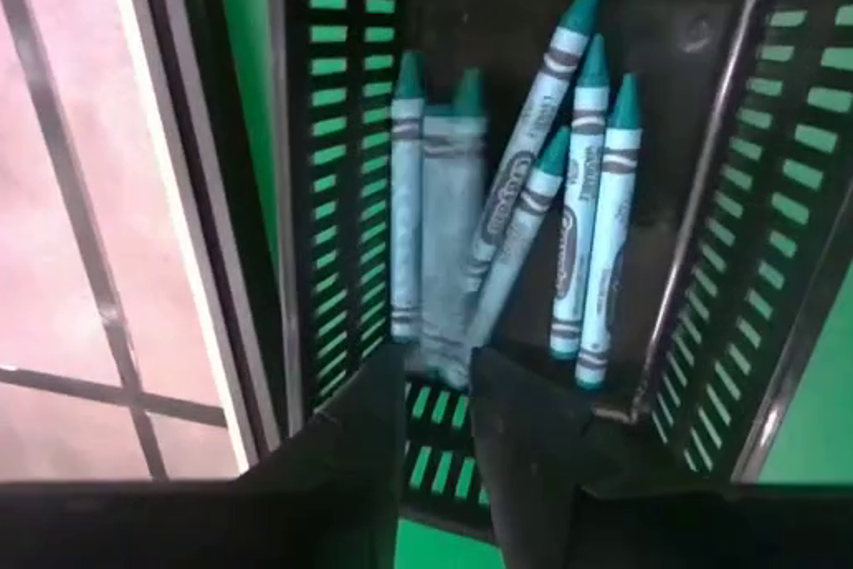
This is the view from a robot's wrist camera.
- Whether the black slotted basket at (351,171) is to the gripper's right.
- No
- What's the approach distance from the fingertips to the black slotted basket at (351,171)?
- 0.05 m
- In the picture from the camera on the wrist, what's the up/down difference between the black slotted basket at (351,171) and the gripper's direction line?
- Up: 0.03 m
